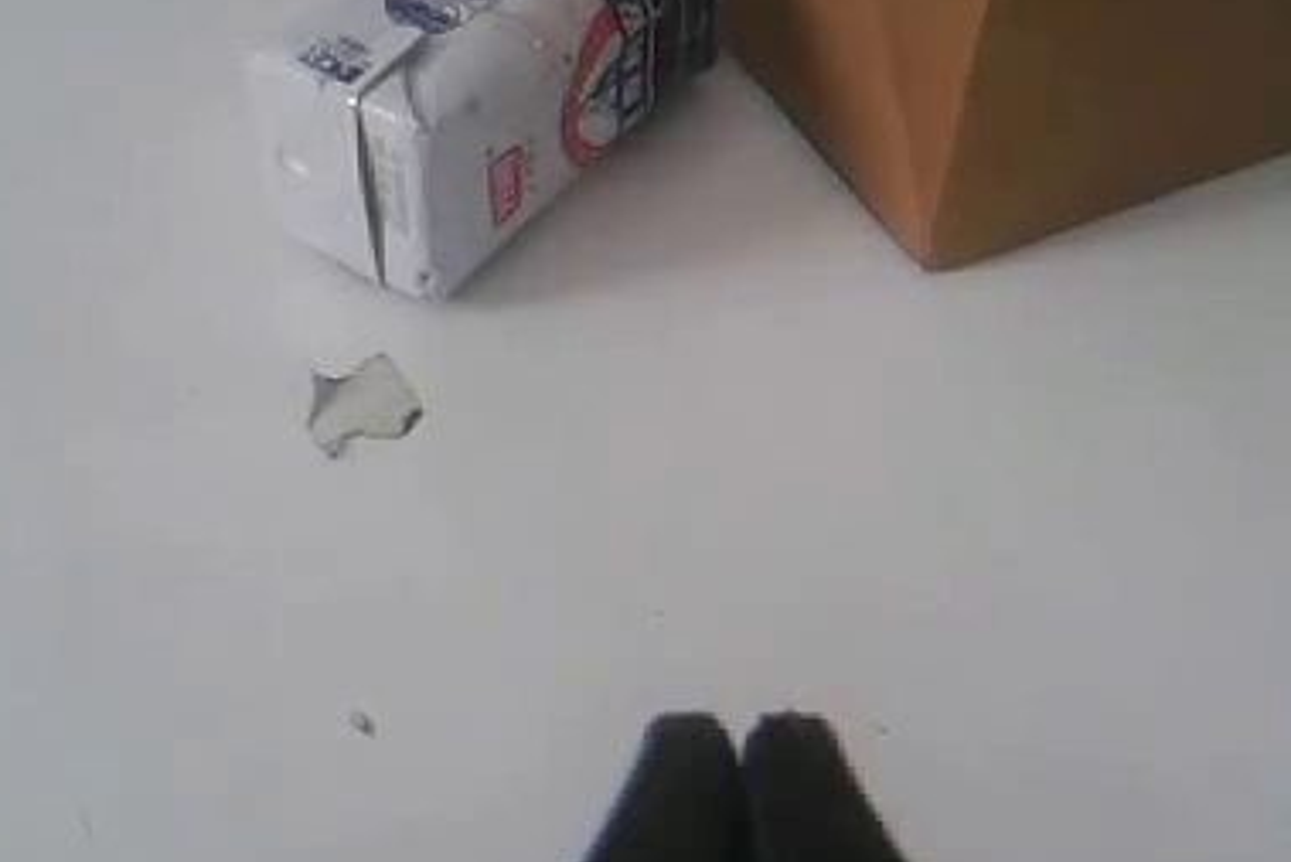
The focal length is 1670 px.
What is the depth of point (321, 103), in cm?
30.0
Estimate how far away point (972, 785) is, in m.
0.26
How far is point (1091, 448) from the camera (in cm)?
31.7
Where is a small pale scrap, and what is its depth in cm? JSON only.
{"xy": [366, 400], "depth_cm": 31.0}
